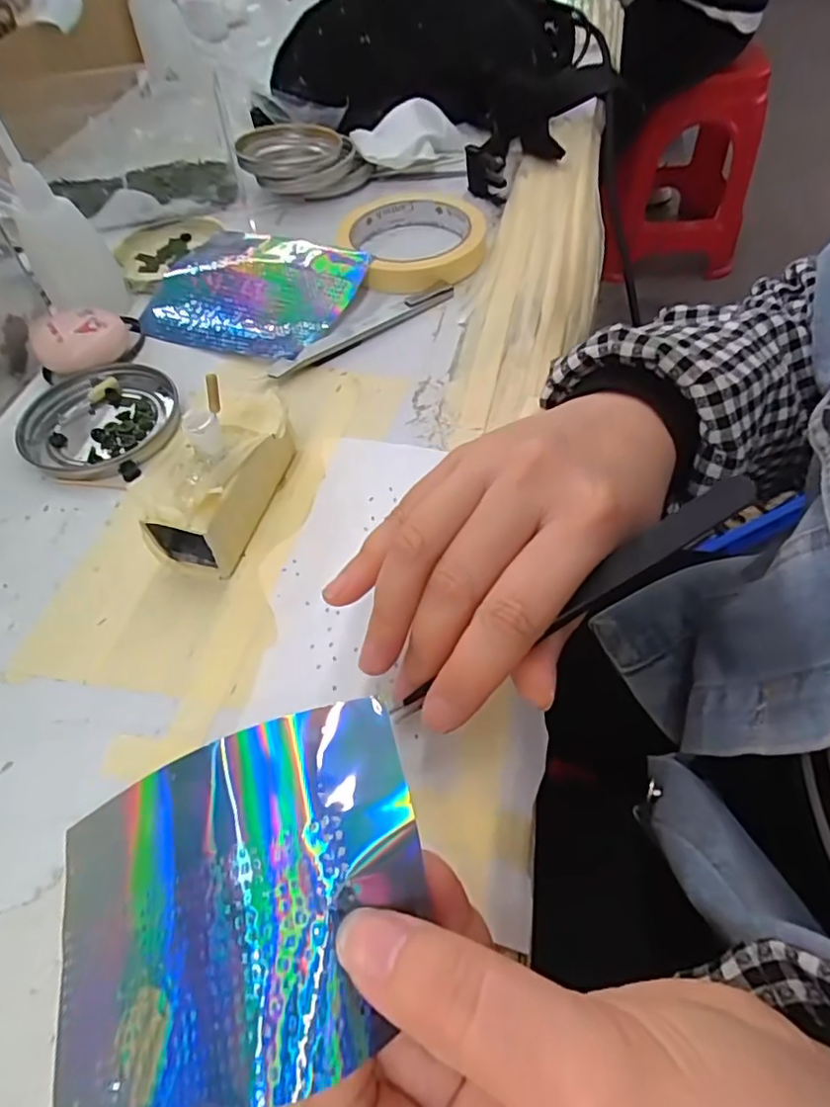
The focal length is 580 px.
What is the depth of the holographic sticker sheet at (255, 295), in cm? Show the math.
Opposite edges: (162, 278), (349, 307)
True size ≈ 11.9 cm
Apparent size = √((349 − 162)² + (307 − 278)²) = 189 px
Distance = focal length × true size / apparent size = 580 × 11.9 / 189 = 36.5 cm
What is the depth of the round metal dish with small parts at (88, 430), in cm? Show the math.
Opposite edges: (17, 423), (180, 423)
True size ≈ 8.5 cm
Apparent size = 180 − 17 = 163 px
Distance = focal length × true size / apparent size = 580 × 8.5 / 163 = 30.2 cm
